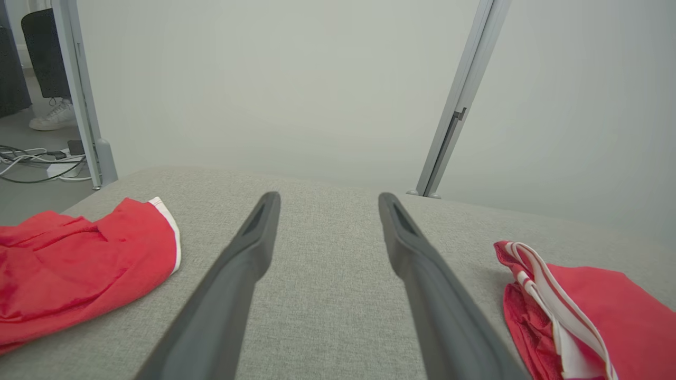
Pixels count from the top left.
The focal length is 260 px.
Operator: Of the two, the power strip at (62,170) and point (575,145), which one is farther back?
Robot: The power strip at (62,170) sits farther back.
Operator: what is distance of point (495,83) to the camera
Robot: I'd say 64.9 centimeters.
Operator: Of the two, point (176,143) and point (278,311), which is closest to the camera?
Robot: That would be point (278,311).
